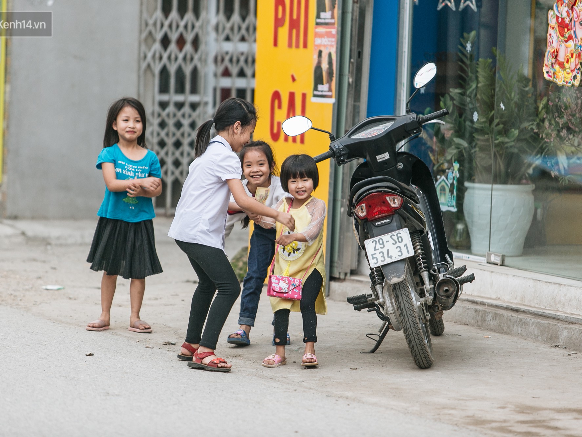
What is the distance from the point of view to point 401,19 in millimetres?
13425

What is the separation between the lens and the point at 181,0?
72.9 feet

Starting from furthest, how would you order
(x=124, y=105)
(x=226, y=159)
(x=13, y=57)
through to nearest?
(x=13, y=57)
(x=124, y=105)
(x=226, y=159)

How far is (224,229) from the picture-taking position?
9.47 m

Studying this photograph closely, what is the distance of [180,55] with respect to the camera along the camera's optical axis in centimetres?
2214

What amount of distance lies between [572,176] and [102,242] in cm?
346

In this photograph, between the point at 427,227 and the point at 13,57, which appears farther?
the point at 13,57

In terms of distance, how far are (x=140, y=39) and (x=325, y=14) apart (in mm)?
8616

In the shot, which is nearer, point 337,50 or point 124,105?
point 124,105

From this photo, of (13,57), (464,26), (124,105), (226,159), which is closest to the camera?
(226,159)

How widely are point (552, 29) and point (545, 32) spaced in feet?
0.47

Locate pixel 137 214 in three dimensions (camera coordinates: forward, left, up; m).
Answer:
(11.19, 1.08, 0.03)

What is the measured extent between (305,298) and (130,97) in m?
2.45

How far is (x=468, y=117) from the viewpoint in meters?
13.2

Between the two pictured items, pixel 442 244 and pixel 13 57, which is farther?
pixel 13 57

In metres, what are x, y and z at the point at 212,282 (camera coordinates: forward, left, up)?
(9.70, 0.48, -0.39)

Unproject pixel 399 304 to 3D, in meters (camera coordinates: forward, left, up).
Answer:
(8.78, -0.60, -0.47)

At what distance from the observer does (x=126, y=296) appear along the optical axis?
1413 cm

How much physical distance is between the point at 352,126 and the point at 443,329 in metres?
3.15

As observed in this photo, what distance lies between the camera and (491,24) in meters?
12.8

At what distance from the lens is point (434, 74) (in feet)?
30.3

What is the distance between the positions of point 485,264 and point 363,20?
2.38 metres

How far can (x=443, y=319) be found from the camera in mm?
12137
